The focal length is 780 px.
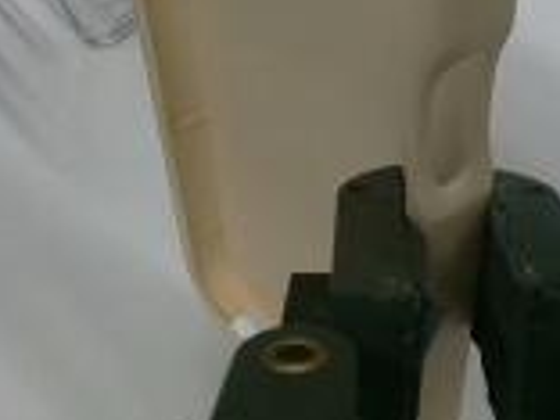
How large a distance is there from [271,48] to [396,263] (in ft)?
0.12

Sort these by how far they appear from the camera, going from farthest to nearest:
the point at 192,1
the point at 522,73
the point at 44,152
the point at 44,152 → the point at 522,73 → the point at 192,1

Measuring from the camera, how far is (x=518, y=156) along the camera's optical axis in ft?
0.70

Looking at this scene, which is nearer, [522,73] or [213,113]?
[213,113]

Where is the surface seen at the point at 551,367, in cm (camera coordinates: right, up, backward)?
(2.6, -1.5, -7.2)

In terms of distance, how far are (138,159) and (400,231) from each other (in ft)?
0.55

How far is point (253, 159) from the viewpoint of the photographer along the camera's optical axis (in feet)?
0.45

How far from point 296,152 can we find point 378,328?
4.6 centimetres

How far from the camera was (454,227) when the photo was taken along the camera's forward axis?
87 mm

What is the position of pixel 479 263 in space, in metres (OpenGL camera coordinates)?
(0.024, -0.006, -0.092)

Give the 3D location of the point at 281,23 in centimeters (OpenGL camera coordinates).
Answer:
(0.0, 2.3, -9.5)

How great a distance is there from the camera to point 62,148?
9.85 inches

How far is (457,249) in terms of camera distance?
0.09m

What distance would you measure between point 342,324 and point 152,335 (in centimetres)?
14.3

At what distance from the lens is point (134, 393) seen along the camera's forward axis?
0.670 feet

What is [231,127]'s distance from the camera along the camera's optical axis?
0.14 m

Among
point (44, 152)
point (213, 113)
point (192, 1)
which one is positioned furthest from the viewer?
point (44, 152)

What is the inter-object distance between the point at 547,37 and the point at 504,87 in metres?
0.02

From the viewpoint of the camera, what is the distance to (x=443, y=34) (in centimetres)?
6.5

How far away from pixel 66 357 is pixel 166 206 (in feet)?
0.16

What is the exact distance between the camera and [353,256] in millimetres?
80

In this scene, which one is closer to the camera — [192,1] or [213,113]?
[192,1]
